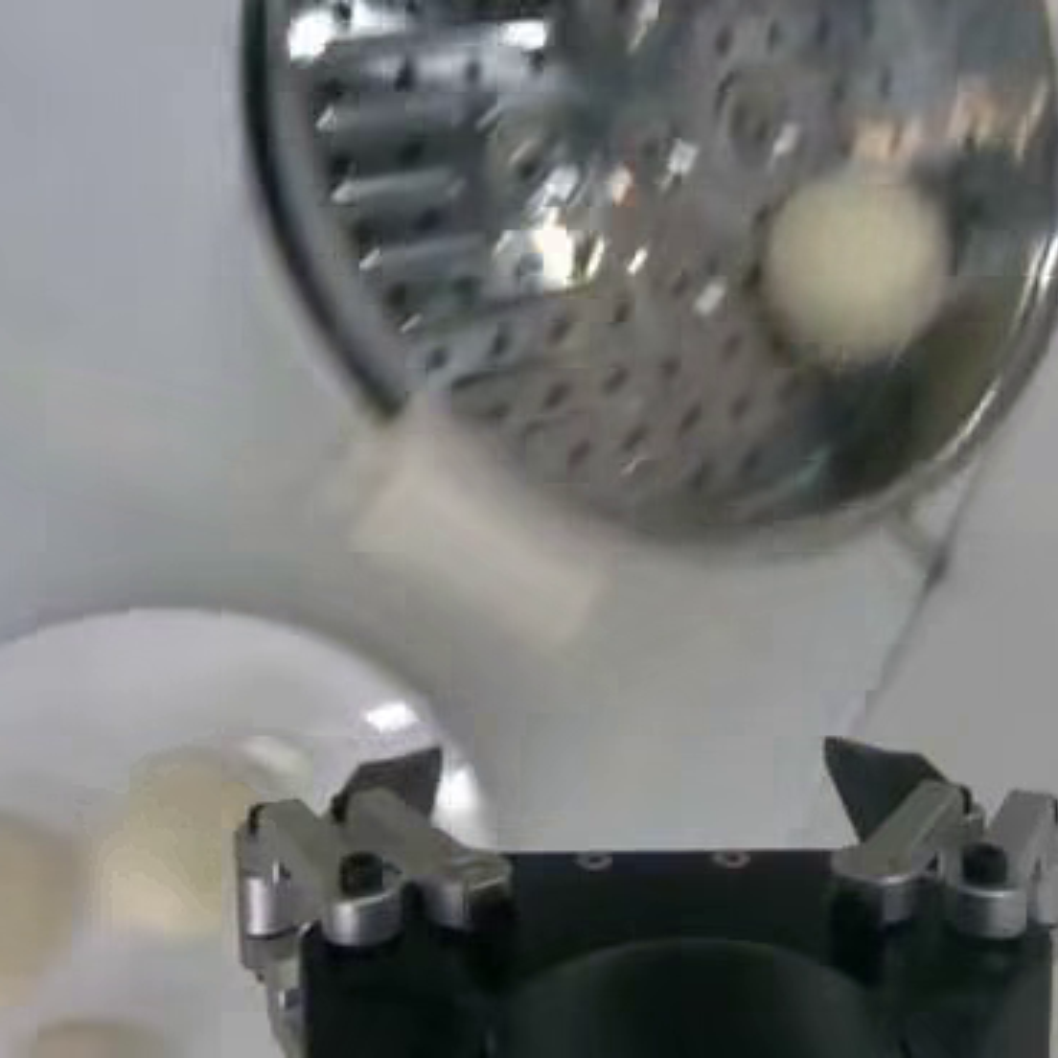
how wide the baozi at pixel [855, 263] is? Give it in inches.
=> ~2.9 inches.
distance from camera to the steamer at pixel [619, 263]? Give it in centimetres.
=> ~35.6 centimetres.
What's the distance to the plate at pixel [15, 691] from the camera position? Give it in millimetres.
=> ~394 millimetres.
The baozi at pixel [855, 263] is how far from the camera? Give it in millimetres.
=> ~353 millimetres.
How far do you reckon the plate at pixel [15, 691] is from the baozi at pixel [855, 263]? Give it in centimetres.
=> ~38.1 centimetres.
